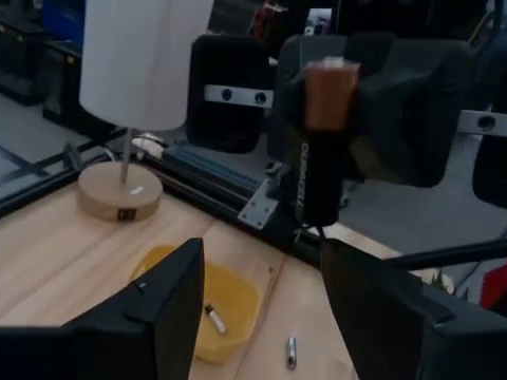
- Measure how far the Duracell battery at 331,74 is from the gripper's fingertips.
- 0.056 m
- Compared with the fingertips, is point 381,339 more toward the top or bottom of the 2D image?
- Bottom
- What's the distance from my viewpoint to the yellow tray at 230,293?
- 0.457 m
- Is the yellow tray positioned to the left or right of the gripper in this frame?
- Left
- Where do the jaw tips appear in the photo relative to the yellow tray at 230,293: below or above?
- Above
